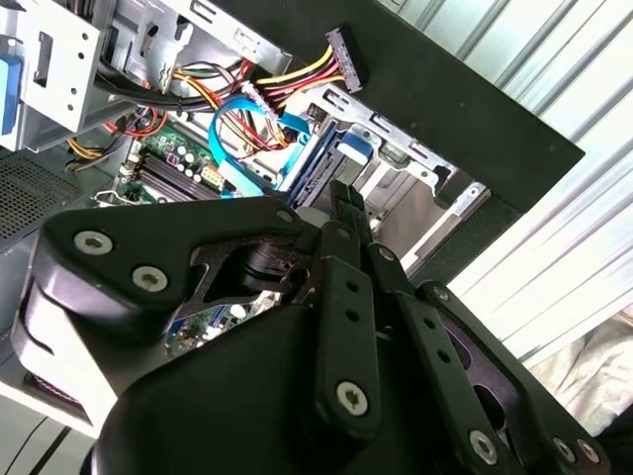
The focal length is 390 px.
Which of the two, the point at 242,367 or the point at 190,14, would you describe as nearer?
the point at 242,367

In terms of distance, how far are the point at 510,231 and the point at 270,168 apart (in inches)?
9.49

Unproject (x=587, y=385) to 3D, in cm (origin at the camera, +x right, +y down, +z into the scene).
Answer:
(48.9, 27.0, 69.6)

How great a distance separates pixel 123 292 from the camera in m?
0.07

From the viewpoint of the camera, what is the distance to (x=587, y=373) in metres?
0.69

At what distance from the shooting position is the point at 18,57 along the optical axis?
0.658 feet

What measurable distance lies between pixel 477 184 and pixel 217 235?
0.14 m

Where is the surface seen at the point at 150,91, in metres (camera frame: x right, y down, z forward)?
(-0.126, -0.111, 0.299)

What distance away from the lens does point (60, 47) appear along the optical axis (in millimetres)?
193

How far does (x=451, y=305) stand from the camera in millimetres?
120

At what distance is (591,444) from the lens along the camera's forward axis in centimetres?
8.8

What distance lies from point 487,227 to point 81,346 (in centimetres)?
17.7

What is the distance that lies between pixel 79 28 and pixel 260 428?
21.0cm

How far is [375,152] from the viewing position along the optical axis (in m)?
0.20

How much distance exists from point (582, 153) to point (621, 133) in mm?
208

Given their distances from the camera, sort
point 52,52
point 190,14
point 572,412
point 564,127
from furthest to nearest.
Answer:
point 572,412 > point 564,127 > point 52,52 > point 190,14

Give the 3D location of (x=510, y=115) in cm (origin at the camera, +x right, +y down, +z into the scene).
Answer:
(8.3, -5.1, 16.4)

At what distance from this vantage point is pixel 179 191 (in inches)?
15.38

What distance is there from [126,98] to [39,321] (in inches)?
9.87

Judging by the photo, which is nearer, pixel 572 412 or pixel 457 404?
pixel 457 404

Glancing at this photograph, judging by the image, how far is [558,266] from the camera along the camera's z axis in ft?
1.27

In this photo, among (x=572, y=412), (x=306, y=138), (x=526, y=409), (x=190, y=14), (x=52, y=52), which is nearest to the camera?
(x=526, y=409)

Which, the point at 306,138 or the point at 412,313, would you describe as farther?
the point at 306,138
